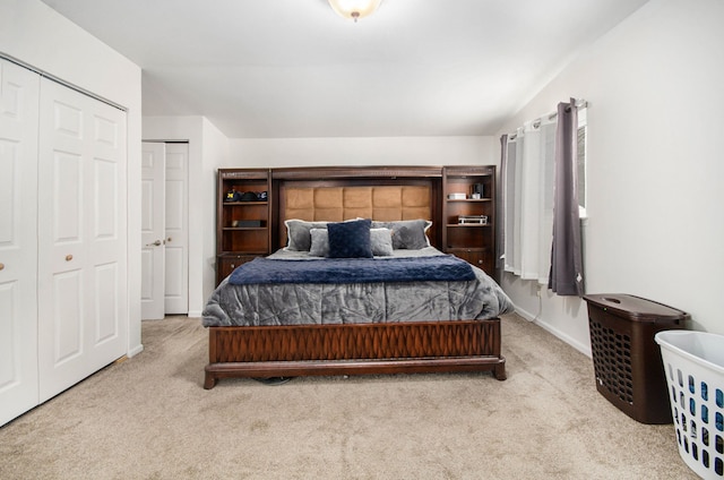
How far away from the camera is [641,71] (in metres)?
1.96

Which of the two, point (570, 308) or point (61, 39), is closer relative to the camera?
point (61, 39)

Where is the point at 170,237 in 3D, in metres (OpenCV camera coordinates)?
(-2.28, -0.03, 3.66)

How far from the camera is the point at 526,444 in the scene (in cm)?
148

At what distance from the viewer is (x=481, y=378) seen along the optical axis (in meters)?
2.11

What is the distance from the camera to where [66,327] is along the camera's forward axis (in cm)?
203

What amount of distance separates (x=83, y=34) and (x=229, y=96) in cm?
113

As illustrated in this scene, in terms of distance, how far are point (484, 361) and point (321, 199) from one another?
299 cm

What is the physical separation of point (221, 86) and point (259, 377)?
2.56 m

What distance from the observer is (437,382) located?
6.80 feet

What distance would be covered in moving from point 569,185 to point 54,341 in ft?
12.5

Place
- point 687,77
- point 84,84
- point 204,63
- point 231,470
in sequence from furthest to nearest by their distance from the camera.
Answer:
point 204,63, point 84,84, point 687,77, point 231,470

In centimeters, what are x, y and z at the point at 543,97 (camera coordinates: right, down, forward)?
(180, -141, 306)

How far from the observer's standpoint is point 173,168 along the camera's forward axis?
3.64 meters

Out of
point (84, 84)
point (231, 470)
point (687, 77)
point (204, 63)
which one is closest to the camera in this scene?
point (231, 470)

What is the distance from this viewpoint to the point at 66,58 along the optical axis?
1.99 meters

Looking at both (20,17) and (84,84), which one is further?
(84,84)

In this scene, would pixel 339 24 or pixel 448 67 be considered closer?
pixel 339 24

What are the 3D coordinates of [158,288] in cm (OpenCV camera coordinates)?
(-238, 56, 362)

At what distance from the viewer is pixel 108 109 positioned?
232cm

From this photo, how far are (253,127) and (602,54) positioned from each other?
11.8ft

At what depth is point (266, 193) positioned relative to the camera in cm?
416

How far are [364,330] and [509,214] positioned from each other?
2.51 m
